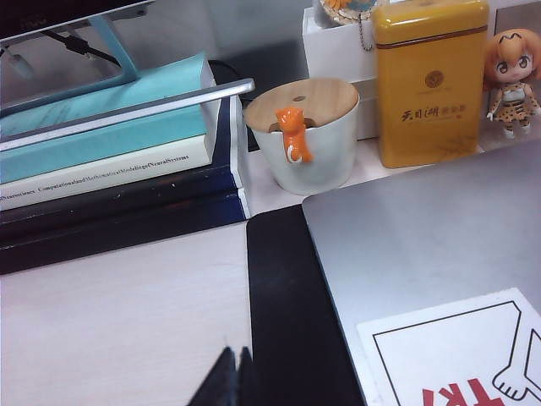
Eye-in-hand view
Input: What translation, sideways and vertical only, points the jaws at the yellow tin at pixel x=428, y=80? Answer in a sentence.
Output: In its own frame, the gripper should go toward the yellow tin at pixel x=428, y=80 by 13.0 centimetres to the right and 0.0 centimetres up.
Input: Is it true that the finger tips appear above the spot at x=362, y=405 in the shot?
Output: Yes.
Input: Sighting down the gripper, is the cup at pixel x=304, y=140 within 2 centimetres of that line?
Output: no
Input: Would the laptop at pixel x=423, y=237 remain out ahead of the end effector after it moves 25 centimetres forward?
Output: no
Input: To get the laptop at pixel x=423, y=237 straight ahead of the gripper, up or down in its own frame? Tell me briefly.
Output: Move down.
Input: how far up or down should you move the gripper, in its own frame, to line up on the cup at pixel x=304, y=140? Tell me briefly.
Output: Move the gripper 3.9 centimetres down.
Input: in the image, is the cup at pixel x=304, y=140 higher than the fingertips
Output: Yes.
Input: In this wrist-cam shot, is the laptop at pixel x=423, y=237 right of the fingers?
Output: yes
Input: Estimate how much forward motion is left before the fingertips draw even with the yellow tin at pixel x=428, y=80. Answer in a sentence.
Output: For the fingertips to be even with the yellow tin at pixel x=428, y=80, the arm must advance 26.5 centimetres.
